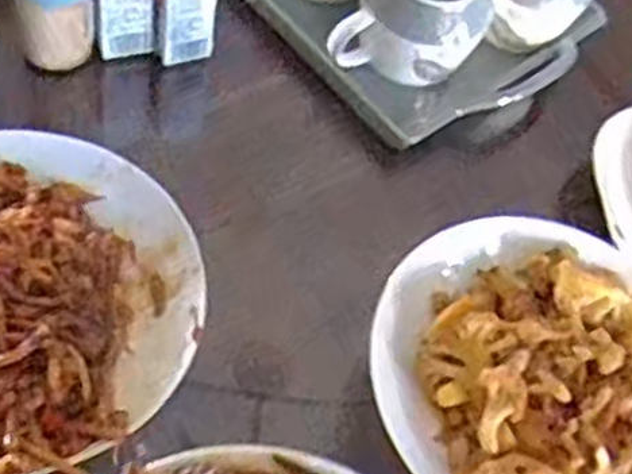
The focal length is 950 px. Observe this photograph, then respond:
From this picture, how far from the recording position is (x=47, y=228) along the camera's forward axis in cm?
50.7

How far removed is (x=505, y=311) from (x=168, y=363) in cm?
19.8

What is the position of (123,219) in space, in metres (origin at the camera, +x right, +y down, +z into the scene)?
(-0.112, -0.010, 0.553)

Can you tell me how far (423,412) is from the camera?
20.83 inches

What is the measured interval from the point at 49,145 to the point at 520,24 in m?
0.333

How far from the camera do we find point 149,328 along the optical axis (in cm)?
52.2

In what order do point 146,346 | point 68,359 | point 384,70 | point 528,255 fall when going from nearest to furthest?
point 68,359
point 146,346
point 528,255
point 384,70

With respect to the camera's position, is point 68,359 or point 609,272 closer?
point 68,359

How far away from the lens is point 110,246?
528mm

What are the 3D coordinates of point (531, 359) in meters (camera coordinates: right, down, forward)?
(0.118, 0.067, 0.519)

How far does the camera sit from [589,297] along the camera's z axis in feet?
1.797

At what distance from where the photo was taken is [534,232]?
0.568 meters

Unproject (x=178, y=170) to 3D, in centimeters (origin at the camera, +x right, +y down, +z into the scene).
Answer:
(-10.0, -4.8, 69.5)

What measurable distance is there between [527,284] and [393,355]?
0.100 metres

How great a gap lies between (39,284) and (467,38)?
1.061 ft

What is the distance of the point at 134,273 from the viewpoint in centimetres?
54.5

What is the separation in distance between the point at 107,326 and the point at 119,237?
0.176 ft

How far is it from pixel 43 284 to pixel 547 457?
0.917 feet

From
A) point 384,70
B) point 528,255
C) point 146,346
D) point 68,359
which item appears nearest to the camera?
point 68,359

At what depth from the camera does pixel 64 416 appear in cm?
47.3

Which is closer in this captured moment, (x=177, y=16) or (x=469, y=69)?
(x=177, y=16)

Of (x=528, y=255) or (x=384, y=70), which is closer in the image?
(x=528, y=255)

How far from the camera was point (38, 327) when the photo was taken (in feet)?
1.543
